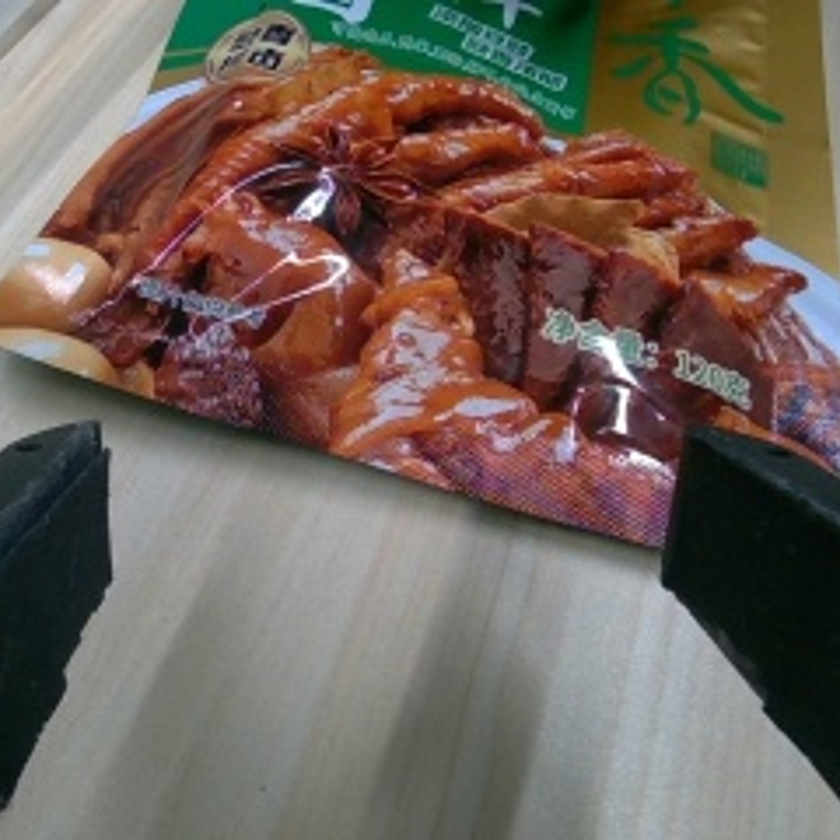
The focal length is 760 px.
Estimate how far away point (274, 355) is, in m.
0.140
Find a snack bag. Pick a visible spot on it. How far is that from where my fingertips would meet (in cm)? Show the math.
Where the fingertips would meet: at (391, 463), depth ≈ 11.2 cm
Snack bag: at (400, 253), depth ≈ 14.7 cm
Forward = object depth - fingertip depth = 14.7 - 11.2 = 3.5 cm
Right of the fingertips ≈ 0.5 cm
Down from the fingertips ≈ -3.9 cm
Distance = √(forward² + right² + down²) = √(3.5² + 0.5² + (-3.9)²) = 5.3 cm
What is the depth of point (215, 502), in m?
0.135
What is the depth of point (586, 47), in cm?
18.4
